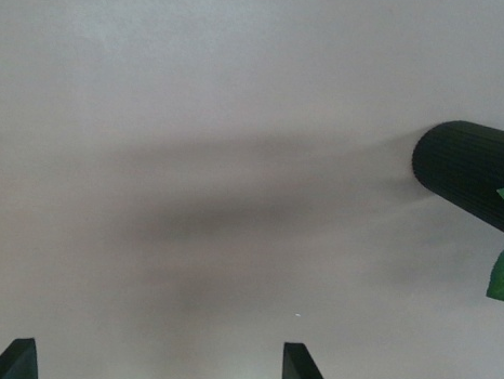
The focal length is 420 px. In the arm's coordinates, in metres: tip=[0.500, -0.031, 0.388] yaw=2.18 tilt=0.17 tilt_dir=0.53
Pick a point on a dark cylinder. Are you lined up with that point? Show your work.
Dark cylinder: at (463, 160)
Where the gripper would land: (182, 159)
Offset right in the image ≈ 0.293 m
Offset up in the image ≈ 0.015 m
Image right, in the arm's axes = (cos(yaw), sin(yaw)) = (cos(2.18), sin(2.18)) = (-0.572, 0.820)
Image up, in the arm's axes = (-sin(yaw), cos(yaw)) = (-0.820, -0.572)
Move = offset right × image right + offset up × image up = 0.293 × (-0.572, 0.820) + 0.015 × (-0.820, -0.572) = (-0.180, 0.232) m
New position = tip + move = (0.500, -0.031) + (-0.180, 0.232) = (0.320, 0.201) m
Length of the move = √((-0.180)² + 0.232²) = 0.294 m
Lined up (within 0.02 m)? 0.294 ≥ 0.02, so no
